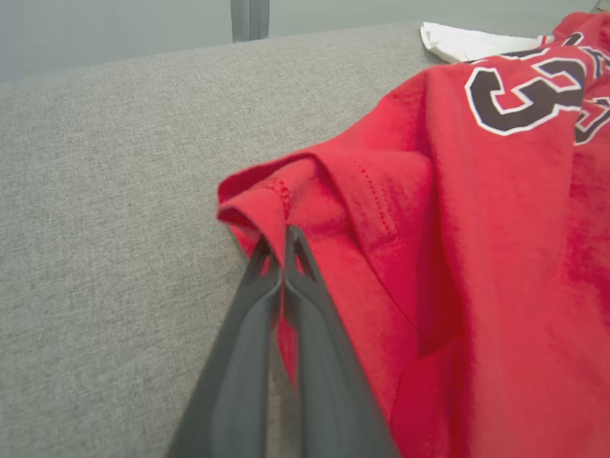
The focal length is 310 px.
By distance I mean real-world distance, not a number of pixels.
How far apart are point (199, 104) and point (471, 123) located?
0.161 meters

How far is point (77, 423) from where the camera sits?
3.57 inches

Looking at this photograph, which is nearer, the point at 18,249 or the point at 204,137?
the point at 18,249

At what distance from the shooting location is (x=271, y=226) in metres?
0.092

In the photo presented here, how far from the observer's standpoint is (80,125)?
17.3 cm

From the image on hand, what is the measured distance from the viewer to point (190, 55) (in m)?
0.260

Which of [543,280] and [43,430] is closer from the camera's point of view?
[43,430]

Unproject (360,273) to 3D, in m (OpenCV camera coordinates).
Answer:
(0.022, 0.017, 0.127)

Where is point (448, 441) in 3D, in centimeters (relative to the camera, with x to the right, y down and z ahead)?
(4.1, 6.1, 9.4)

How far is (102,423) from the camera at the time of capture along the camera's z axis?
92mm

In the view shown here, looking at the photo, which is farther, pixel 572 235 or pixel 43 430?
pixel 572 235

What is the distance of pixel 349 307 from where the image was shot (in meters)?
0.118

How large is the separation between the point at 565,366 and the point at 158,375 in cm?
14.7

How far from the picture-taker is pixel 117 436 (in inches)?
3.59

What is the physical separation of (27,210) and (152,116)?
0.300 ft

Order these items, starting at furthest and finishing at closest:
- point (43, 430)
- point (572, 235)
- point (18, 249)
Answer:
point (572, 235)
point (18, 249)
point (43, 430)

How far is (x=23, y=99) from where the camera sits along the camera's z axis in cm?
18.9

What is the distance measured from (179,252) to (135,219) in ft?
0.097

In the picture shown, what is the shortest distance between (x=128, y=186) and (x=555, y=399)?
196 mm

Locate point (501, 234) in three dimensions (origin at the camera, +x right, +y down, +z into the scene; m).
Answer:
(0.082, 0.002, 0.140)

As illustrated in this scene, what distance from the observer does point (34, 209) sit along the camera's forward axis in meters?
0.132

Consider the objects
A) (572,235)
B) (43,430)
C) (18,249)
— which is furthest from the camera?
(572,235)

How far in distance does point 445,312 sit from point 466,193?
0.047m
